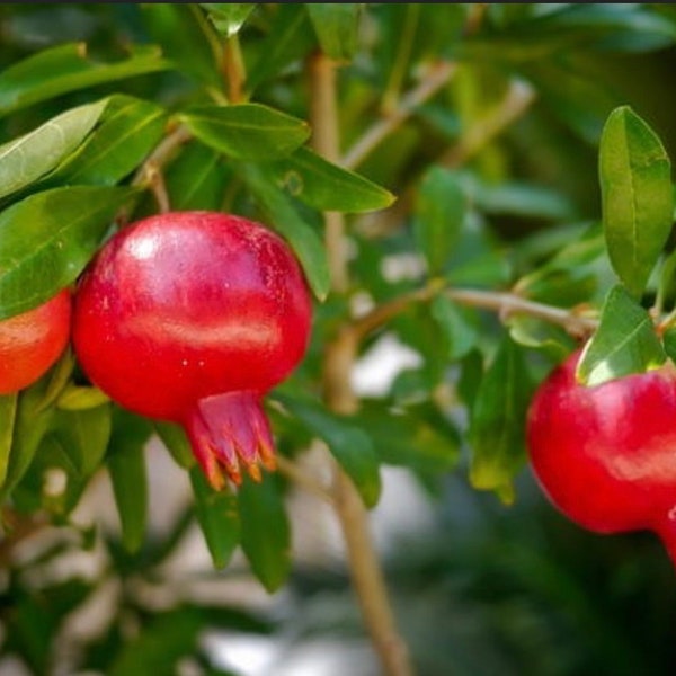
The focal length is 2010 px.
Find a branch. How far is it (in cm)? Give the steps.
Pixel: (399, 114)
Endpoints: (344, 166), (453, 63)
Span in pixels = sqrt((453 - 344)**2 + (166 - 63)**2) = 150 px
Actual span ~ 7.4 cm
Depth = focal length * actual span / span in pixels = 2010 * 7.4 / 150 = 99.2 cm
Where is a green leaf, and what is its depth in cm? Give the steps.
Pixel: (633, 196)
Endpoints: (629, 108), (638, 295)
Span in pixels = sqrt((638 - 629)**2 + (295 - 108)**2) = 187 px
Actual span ~ 6.3 cm
Depth = focal length * actual span / span in pixels = 2010 * 6.3 / 187 = 67.7 cm
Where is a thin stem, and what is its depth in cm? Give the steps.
Pixel: (474, 300)
Endpoints: (355, 320), (596, 320)
Span in pixels = 596 - 355 = 241 px
Actual span ~ 9.6 cm
Depth = focal length * actual span / span in pixels = 2010 * 9.6 / 241 = 80.1 cm
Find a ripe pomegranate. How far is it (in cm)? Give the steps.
Pixel: (195, 330)
Endpoints: (148, 218), (258, 479)
Span in pixels = sqrt((258 - 148)**2 + (479 - 218)**2) = 283 px
Actual span ~ 8.9 cm
Depth = focal length * actual span / span in pixels = 2010 * 8.9 / 283 = 63.2 cm
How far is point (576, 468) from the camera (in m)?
0.672
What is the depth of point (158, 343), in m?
0.621
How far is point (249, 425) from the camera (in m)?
0.642
